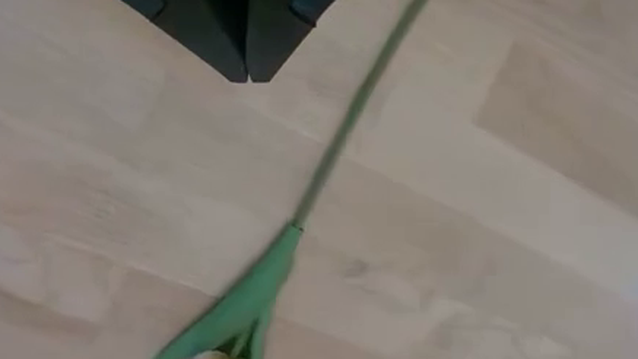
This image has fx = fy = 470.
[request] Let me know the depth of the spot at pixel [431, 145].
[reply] 25.3 cm
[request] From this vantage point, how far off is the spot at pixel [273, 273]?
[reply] 23.9 cm
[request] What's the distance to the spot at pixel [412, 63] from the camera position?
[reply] 23.6 cm
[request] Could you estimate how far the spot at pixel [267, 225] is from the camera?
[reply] 23.9 cm
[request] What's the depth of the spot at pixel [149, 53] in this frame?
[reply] 19.9 cm
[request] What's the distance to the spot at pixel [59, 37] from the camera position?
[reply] 18.7 cm
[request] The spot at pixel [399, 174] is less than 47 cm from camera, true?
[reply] Yes
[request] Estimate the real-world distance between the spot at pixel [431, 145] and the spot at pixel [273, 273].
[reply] 10.6 cm
